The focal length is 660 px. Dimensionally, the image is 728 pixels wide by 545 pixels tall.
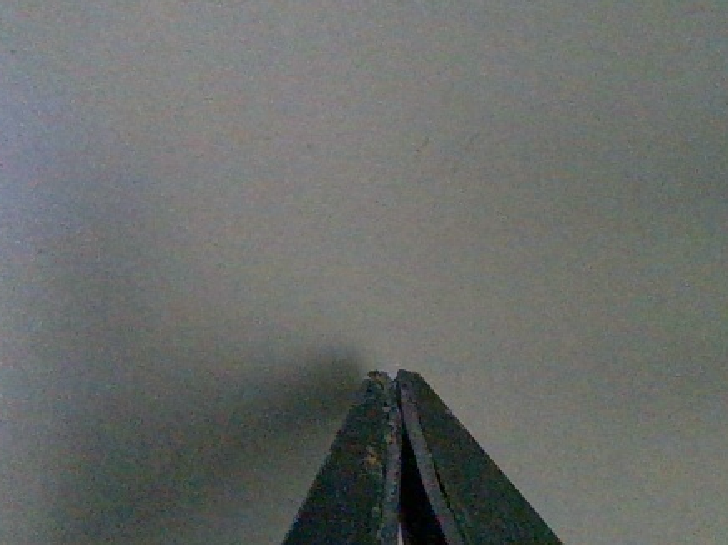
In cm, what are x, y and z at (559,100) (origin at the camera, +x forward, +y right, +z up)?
(12.4, 3.6, 3.2)

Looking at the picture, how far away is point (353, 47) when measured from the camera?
0.113 metres

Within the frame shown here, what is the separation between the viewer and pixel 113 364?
107mm

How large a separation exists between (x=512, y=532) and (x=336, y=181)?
63 mm

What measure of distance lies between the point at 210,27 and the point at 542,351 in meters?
0.082

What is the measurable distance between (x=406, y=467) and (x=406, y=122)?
5.9 cm

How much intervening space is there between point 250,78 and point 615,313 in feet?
0.264

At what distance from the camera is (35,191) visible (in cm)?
11.5

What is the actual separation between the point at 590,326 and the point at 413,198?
4.3cm

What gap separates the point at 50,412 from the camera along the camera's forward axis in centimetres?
11.1

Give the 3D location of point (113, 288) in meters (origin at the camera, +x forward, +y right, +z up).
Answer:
(0.107, -0.041, -0.003)

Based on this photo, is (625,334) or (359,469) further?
(625,334)

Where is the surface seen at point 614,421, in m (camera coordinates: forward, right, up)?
(0.134, 0.049, -0.029)

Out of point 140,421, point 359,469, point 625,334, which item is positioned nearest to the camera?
point 359,469

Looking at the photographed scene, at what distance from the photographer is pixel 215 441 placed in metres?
0.107

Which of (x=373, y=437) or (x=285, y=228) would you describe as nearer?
(x=373, y=437)

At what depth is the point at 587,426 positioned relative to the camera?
0.131 meters

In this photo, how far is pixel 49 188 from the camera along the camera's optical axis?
0.372 feet

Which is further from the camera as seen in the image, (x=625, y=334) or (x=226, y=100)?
(x=625, y=334)

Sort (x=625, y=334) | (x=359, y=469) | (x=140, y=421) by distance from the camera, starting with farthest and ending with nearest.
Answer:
1. (x=625, y=334)
2. (x=140, y=421)
3. (x=359, y=469)

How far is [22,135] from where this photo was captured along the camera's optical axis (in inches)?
4.70

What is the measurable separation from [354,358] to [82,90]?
67 millimetres

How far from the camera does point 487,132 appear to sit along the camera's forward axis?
0.392 ft
